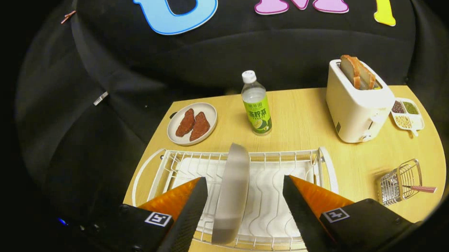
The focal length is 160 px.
A gripper closing on the green-label drink bottle needs an opening of about 2.2 in.
